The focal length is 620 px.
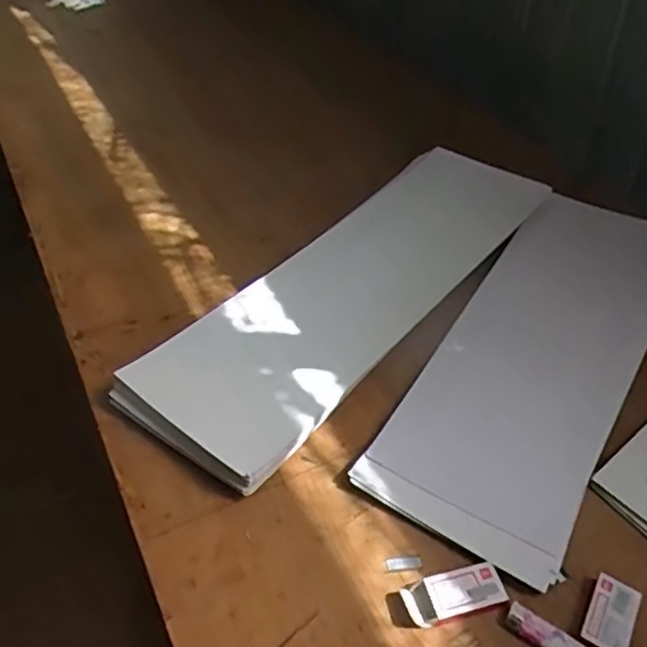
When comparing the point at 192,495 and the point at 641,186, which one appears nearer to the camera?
the point at 192,495

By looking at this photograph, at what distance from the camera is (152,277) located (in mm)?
888

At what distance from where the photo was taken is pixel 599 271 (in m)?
0.904

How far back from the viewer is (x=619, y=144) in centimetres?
120.1

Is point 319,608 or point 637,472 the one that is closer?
point 319,608

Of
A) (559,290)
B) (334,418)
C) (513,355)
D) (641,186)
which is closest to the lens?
(334,418)

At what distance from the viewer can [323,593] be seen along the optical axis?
57.1 centimetres

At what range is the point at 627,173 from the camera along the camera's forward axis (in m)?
1.200

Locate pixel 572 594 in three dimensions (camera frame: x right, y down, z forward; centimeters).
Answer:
(22.8, 24.9, 56.9)

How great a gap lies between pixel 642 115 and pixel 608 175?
128 mm

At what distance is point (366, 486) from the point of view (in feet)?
2.130

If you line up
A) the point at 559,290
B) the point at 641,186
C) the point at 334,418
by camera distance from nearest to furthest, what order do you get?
the point at 334,418 < the point at 559,290 < the point at 641,186

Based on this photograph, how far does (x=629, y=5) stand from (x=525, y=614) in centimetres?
103.2

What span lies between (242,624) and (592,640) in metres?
0.306

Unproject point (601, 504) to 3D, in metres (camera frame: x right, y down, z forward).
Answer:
(0.286, 0.186, 0.639)

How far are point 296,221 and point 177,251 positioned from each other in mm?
264

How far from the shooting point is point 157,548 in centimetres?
60.3

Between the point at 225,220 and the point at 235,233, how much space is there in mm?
31

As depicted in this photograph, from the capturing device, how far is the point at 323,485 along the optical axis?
25.91 inches

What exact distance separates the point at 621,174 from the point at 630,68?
0.192m

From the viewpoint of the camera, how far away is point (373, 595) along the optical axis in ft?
1.878

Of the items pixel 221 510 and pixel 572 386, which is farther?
pixel 572 386

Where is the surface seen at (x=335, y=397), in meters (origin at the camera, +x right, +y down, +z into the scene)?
(0.014, 0.084, 0.707)
